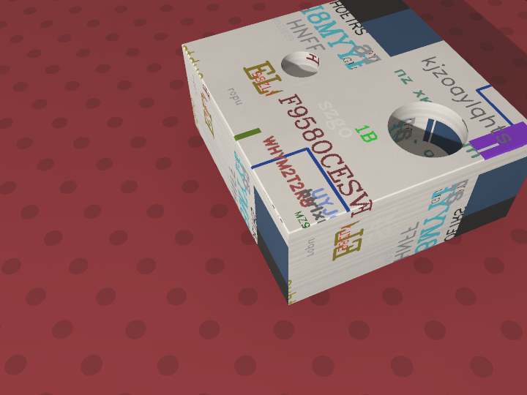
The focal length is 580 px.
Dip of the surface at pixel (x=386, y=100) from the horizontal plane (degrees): 0 degrees
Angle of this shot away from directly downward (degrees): 38 degrees
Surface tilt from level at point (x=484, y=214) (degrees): 90 degrees
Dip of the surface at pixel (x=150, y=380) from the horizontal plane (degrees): 0 degrees
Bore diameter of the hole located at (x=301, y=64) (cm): 1.8 cm
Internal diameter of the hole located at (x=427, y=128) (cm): 3.0 cm
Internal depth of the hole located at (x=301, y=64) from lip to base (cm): 0.7 cm
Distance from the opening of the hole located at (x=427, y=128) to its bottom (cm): 2.2 cm
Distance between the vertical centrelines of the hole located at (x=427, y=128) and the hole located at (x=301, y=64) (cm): 6.2 cm
